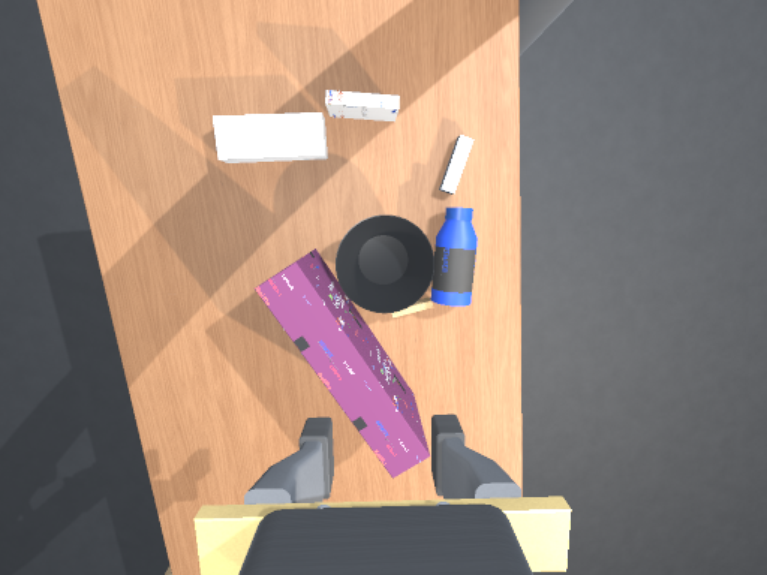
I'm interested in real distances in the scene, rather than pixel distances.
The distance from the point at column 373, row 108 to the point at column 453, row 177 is 11 cm.
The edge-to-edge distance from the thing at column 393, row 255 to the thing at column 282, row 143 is 8 cm.
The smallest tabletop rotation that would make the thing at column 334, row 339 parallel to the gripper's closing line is 59°.
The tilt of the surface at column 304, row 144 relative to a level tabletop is 0°.
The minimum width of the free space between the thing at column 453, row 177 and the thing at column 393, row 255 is 6 cm.
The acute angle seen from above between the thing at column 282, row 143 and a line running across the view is 3°.
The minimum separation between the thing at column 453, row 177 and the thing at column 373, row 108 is 7 cm.
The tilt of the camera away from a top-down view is 11°.
